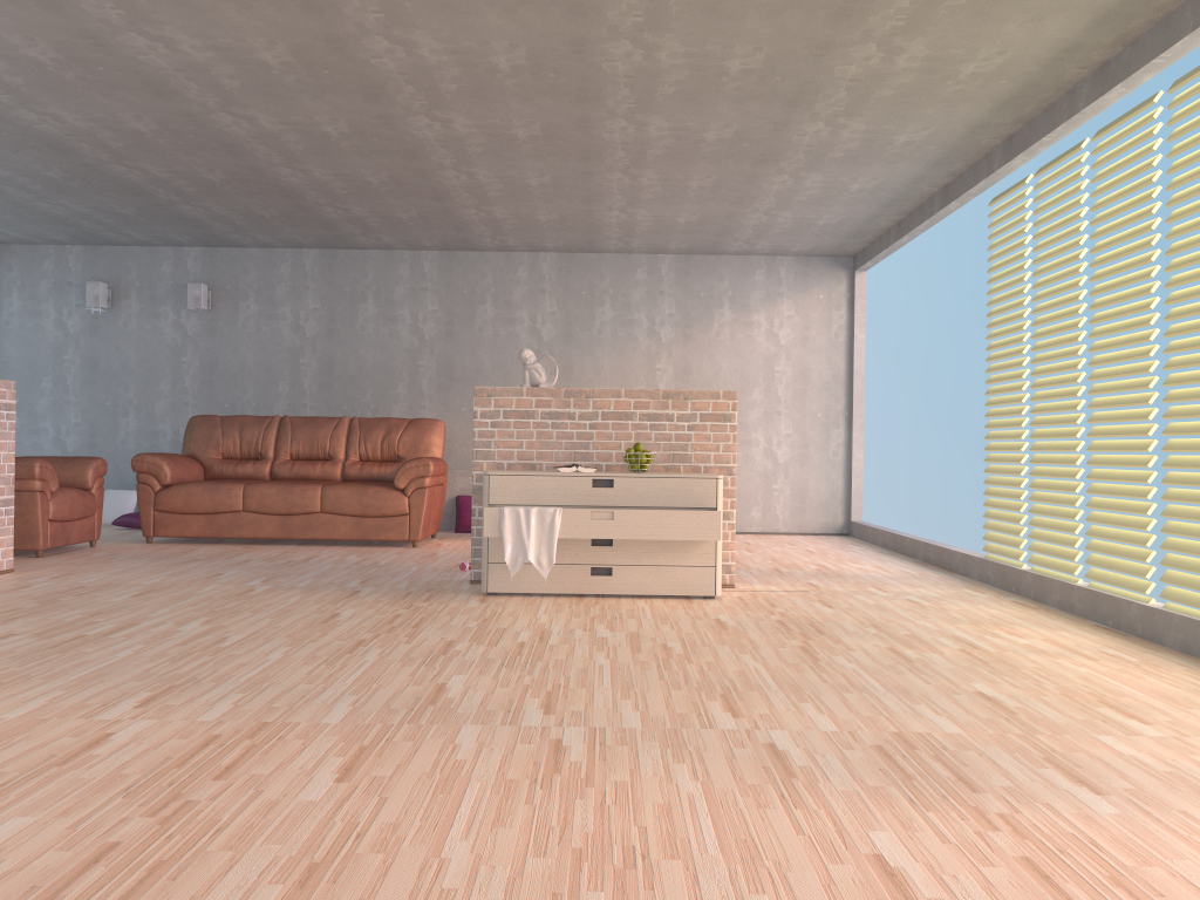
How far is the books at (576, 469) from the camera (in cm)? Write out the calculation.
Endpoints: (555, 468), (596, 468)
Actual size ≈ 20.8 cm
Size in the image = 596 - 555 = 41 px
Focal length ≈ 1040 px
Depth = focal length * actual size / size in the image = 1040 * 20.8 / 41 = 527.6 cm
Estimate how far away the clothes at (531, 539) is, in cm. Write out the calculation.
Endpoints: (545, 507), (545, 581)
Actual size ≈ 35.0 cm
Size in the image = 581 - 507 = 74 px
Depth = focal length * actual size / size in the image = 1040 * 35.0 / 74 = 491.9 cm
